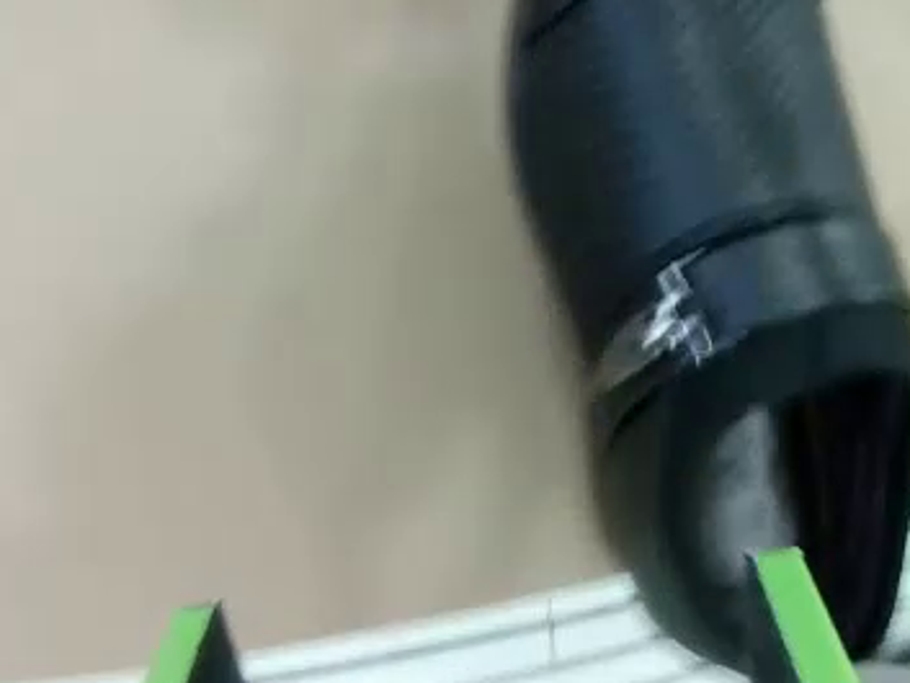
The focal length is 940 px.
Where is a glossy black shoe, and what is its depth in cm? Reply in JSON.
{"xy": [689, 171], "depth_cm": 21.3}
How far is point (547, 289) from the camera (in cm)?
27.9
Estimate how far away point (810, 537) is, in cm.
24.2
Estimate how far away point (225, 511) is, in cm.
27.6
